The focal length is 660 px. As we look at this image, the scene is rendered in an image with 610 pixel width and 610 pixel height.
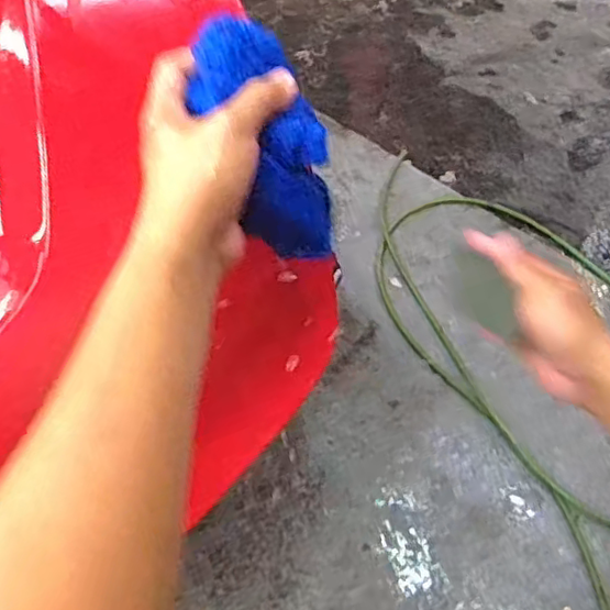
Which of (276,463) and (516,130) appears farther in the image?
(516,130)

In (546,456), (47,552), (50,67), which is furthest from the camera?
(546,456)

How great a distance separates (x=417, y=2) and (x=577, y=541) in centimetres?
212.8

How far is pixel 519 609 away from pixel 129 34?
4.287ft

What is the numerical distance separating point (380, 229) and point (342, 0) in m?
1.243

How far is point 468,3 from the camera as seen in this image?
250.3cm

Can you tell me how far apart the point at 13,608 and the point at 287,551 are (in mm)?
1282

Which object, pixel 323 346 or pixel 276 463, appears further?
pixel 276 463

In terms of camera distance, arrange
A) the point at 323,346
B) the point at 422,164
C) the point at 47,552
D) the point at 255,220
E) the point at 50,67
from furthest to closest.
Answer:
the point at 422,164, the point at 323,346, the point at 50,67, the point at 255,220, the point at 47,552

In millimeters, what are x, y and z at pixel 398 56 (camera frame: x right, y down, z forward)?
(364, -976, 2474)

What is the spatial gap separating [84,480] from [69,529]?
19 millimetres

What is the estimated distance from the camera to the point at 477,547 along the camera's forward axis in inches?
56.57

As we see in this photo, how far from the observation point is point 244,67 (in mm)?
423

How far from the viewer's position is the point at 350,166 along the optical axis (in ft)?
7.014

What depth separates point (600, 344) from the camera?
46.7 cm

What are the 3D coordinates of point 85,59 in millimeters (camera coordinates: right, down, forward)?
(-169, -192, 519)

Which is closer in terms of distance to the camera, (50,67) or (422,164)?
(50,67)

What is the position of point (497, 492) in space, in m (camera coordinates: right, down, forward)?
(0.421, 0.401, 1.464)

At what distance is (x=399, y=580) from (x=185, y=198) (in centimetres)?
128.4

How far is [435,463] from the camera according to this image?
151.0 cm

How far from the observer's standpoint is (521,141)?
6.684 feet

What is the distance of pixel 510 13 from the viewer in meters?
2.428

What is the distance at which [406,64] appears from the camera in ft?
8.042
